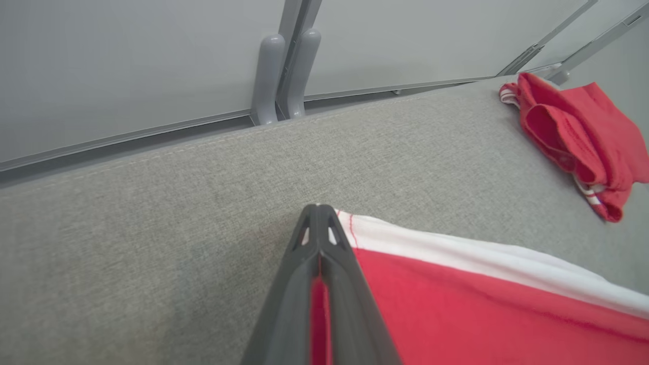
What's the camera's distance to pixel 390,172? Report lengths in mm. The z-distance from the camera to pixel 390,172 is 174 millimetres.
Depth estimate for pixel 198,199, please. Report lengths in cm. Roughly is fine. Pixel 198,199 sits 12 centimetres from the camera.
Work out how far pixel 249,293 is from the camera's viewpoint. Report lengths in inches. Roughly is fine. Pixel 249,293 lies at roughly 4 inches from the camera.
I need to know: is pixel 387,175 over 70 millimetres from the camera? Yes
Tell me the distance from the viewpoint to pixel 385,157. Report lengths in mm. The distance between the lens and pixel 385,157 is 178 millimetres.
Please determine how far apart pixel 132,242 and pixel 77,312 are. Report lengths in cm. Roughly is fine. The distance of pixel 132,242 from pixel 77,312 is about 3 centimetres.
